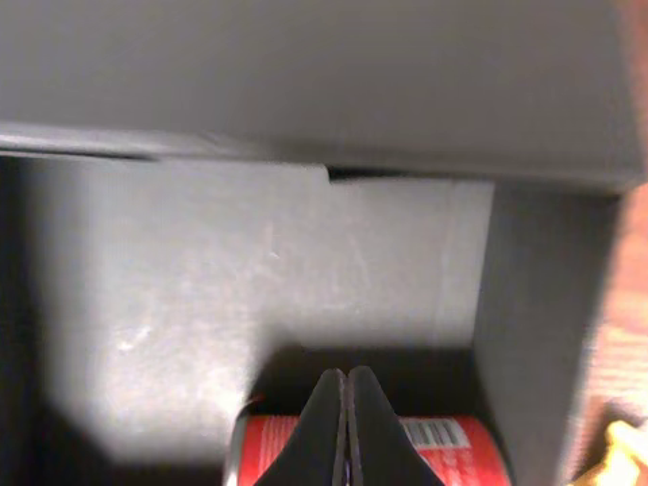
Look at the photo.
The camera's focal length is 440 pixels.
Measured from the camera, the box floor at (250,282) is 19.1 centimetres away.
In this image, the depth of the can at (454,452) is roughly 16.4 centimetres.
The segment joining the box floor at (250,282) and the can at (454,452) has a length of 10.6 centimetres.
